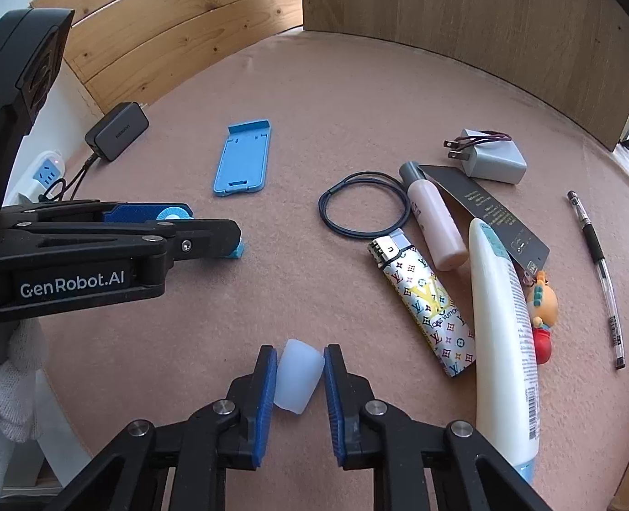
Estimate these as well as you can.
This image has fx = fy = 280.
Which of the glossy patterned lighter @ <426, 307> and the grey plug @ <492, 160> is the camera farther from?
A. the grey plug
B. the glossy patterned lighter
A. the grey plug

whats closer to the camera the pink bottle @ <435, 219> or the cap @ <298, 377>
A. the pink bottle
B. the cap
B. the cap

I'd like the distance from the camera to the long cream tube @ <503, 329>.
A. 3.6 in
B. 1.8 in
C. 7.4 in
A. 3.6 in

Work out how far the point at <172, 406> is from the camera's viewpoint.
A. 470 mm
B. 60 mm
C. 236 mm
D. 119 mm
D. 119 mm

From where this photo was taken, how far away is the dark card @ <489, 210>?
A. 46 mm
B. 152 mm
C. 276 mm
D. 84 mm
B. 152 mm

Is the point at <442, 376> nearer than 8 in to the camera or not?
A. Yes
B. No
A. Yes

